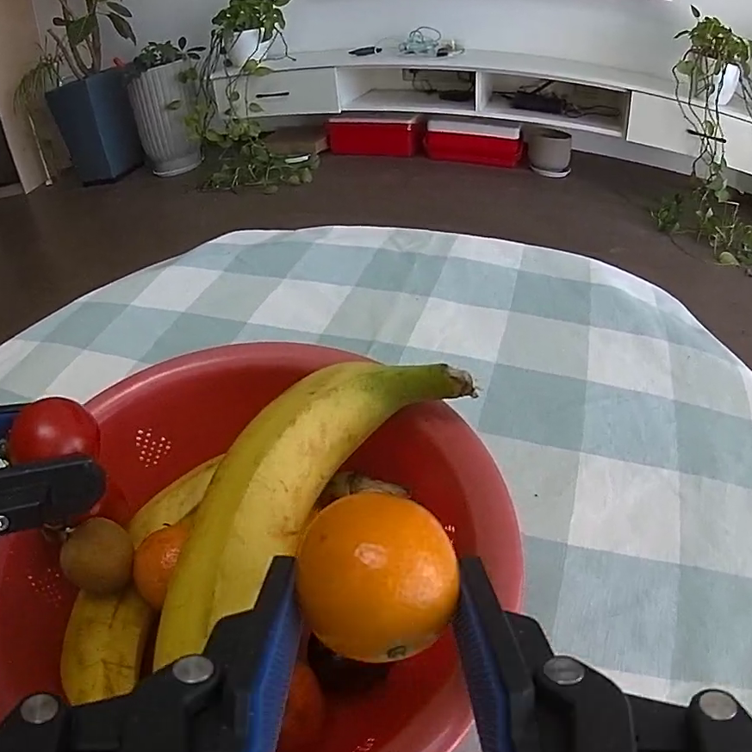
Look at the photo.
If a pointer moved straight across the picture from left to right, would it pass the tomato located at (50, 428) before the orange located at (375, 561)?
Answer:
yes
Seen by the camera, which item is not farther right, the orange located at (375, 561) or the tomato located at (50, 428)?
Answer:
the tomato
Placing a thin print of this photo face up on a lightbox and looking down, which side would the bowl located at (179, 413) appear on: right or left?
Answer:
left
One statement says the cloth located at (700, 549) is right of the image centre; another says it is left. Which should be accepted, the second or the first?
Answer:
the first
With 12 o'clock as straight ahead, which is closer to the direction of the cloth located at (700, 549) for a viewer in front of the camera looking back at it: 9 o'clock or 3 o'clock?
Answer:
9 o'clock
